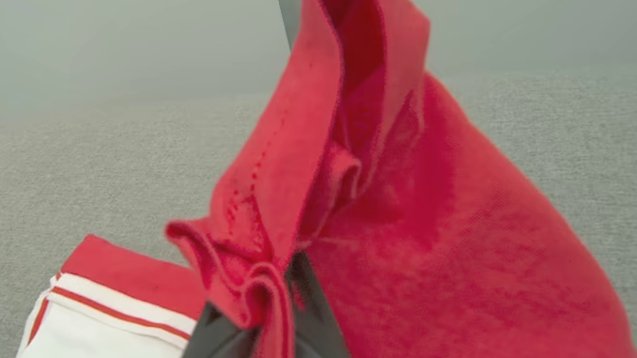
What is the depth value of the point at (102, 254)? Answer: 0.254 m.
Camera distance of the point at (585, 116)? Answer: 0.299 m.
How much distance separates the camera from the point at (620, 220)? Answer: 0.230 m.
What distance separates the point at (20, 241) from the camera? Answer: 0.297 m.
